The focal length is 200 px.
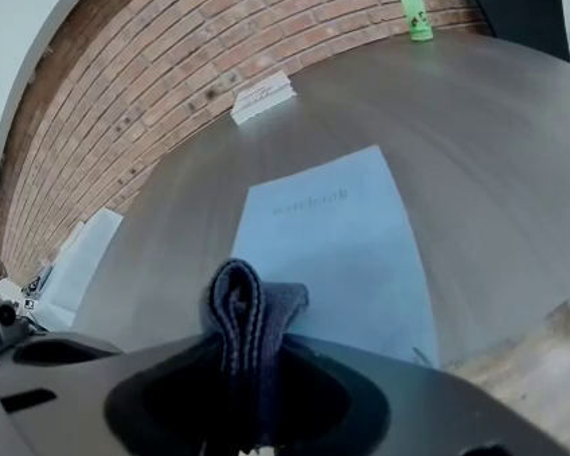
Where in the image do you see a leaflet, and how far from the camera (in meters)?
(262, 98), 0.453 meters

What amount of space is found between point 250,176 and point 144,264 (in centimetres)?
21.2

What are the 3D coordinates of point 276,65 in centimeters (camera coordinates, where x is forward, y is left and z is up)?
(58.4, 0.9, 54.7)

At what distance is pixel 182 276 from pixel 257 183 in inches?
5.97

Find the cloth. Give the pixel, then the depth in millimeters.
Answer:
[248, 297], 95 millimeters

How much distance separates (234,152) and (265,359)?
0.368 m

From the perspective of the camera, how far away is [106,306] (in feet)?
0.779

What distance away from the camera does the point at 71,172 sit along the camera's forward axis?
665mm

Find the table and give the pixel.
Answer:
[520,125]

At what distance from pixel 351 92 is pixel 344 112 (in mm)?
88

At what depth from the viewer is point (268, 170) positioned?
10.79 inches

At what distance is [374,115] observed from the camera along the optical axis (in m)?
0.257

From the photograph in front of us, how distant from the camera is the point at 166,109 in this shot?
613mm

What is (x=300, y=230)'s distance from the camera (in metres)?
0.179

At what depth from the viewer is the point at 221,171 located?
0.345 meters

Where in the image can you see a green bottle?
(406, 4)

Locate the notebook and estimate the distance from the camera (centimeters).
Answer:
[339,245], 15.4 centimeters

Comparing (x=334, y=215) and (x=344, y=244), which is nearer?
(x=344, y=244)

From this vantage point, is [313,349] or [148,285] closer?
[313,349]

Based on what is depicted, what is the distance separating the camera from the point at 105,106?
0.534 metres

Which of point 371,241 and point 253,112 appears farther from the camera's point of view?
point 253,112

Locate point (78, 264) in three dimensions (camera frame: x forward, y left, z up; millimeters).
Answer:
(616, 914, -160)
